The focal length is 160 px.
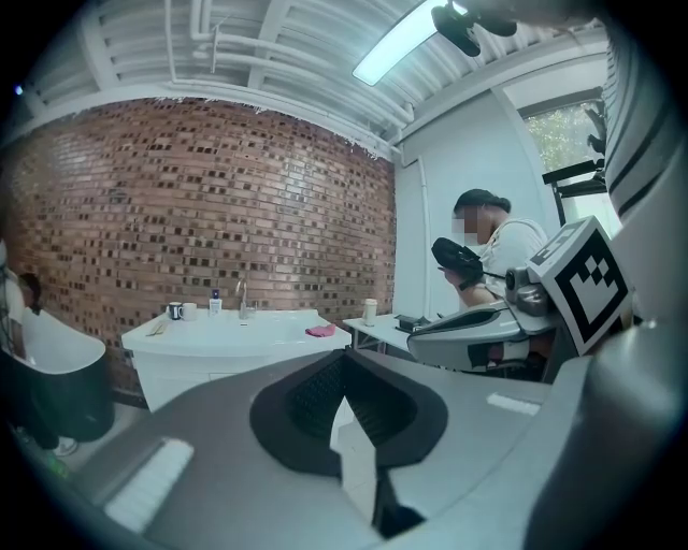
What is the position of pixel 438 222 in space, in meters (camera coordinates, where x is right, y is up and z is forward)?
(0.829, 0.443, 1.294)

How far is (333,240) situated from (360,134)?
4.294 ft

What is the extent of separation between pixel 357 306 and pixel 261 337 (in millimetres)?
911

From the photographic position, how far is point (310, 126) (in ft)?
3.821

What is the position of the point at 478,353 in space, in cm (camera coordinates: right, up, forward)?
(9.2, -5.6, 8.5)

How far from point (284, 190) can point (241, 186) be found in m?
0.305

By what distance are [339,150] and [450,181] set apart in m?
1.058

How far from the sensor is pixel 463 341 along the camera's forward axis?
0.303 ft

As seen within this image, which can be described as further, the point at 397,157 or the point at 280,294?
the point at 397,157

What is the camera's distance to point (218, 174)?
2.709 feet

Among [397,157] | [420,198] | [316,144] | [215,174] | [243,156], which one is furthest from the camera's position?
[397,157]

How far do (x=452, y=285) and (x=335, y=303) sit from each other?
0.964 m

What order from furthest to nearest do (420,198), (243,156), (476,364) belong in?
(420,198), (243,156), (476,364)

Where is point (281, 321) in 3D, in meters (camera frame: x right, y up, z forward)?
(-0.401, -0.311, 0.963)

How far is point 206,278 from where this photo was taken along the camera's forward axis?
2.721 feet

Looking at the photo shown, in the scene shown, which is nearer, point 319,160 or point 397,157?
point 319,160

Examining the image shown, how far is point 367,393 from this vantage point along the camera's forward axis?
0.252ft

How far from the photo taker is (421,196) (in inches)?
56.46

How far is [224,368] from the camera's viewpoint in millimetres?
505

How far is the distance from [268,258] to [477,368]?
1145mm

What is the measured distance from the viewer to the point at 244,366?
54.8 cm

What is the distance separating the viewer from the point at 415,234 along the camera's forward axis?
150.0cm

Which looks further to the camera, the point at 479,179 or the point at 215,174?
the point at 479,179
